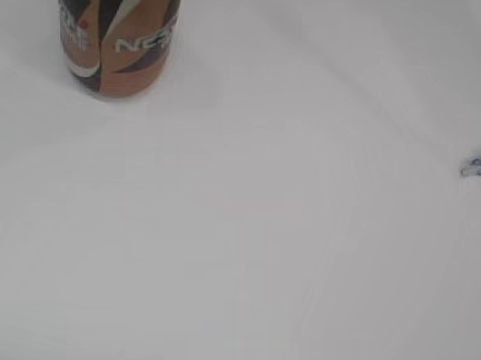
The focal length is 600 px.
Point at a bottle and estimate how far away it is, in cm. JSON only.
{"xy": [115, 28], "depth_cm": 27.4}
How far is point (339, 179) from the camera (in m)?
0.367
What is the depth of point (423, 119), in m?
0.388
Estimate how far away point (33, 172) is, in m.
0.326
